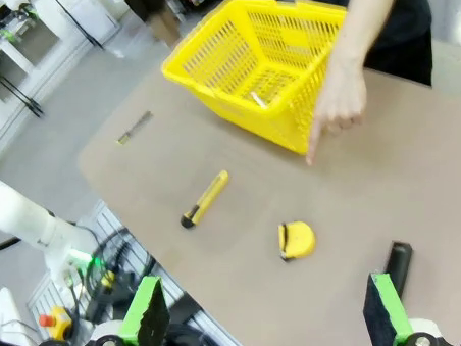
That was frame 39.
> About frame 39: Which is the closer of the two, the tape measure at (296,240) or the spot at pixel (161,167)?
The tape measure at (296,240)
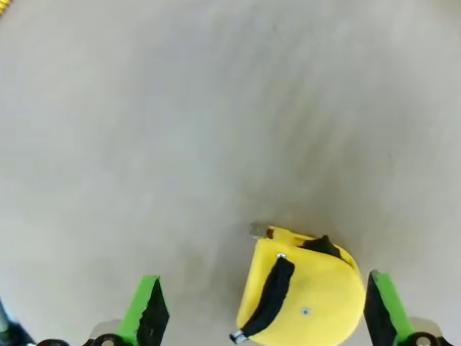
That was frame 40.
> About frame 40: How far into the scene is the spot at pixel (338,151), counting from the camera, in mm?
Approx. 160 millimeters
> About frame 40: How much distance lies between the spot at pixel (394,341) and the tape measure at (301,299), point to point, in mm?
Approx. 64 millimeters
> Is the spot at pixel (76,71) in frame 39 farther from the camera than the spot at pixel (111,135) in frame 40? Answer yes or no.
Yes
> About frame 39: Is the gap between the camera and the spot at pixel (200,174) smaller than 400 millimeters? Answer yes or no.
No
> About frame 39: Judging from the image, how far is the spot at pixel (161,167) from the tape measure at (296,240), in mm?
Approx. 426 millimeters
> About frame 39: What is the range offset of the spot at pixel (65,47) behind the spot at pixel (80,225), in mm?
Approx. 2593 millimeters
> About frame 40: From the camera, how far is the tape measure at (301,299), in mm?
Approx. 155 millimeters
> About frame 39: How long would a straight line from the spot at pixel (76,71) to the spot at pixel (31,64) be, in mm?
Approx. 545 millimeters
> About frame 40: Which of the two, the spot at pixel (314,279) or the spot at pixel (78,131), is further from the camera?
The spot at pixel (78,131)
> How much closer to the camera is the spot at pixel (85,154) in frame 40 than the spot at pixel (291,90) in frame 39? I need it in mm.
368 millimeters
